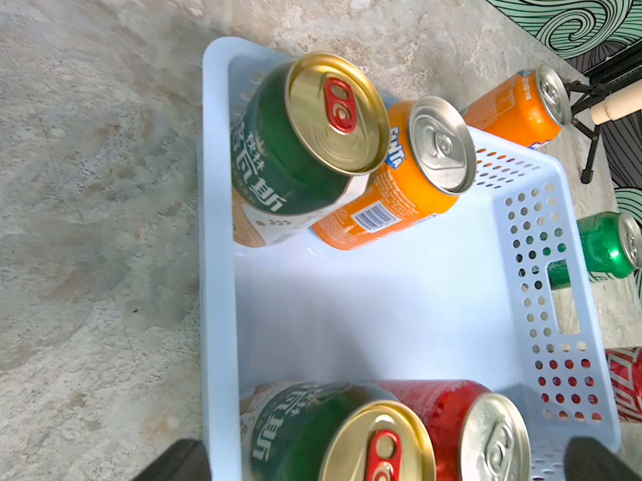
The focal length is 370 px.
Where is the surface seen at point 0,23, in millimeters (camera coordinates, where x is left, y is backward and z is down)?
(160, -224, -104)

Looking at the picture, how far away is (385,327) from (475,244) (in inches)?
5.84

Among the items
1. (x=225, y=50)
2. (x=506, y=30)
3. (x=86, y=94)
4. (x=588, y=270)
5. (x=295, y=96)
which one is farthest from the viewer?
(x=506, y=30)

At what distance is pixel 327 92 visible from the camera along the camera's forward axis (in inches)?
6.65

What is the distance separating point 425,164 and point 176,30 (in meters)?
0.192

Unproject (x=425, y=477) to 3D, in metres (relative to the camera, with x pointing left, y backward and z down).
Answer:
(-0.043, -0.146, 0.091)

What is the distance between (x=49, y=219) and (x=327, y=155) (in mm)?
147

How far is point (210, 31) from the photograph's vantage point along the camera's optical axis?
0.282 metres

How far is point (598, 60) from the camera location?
0.684 meters

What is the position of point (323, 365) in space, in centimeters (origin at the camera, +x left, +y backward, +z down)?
(-0.4, -26.1, 8.1)

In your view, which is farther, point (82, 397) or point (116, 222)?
point (116, 222)

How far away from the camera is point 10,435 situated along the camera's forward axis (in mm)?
187

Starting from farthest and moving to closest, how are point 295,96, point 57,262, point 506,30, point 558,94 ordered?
point 506,30
point 558,94
point 57,262
point 295,96

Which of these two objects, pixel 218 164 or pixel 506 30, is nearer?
pixel 218 164

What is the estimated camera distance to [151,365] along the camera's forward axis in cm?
21.8

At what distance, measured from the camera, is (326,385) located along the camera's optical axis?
6.43 inches

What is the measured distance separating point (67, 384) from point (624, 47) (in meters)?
0.950

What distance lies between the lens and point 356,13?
0.365 metres

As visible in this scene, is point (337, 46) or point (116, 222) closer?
point (116, 222)

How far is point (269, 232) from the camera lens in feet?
0.719

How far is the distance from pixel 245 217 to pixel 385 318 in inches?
5.64

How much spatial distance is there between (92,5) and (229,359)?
0.715 feet

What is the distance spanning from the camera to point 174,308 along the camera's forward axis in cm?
22.9
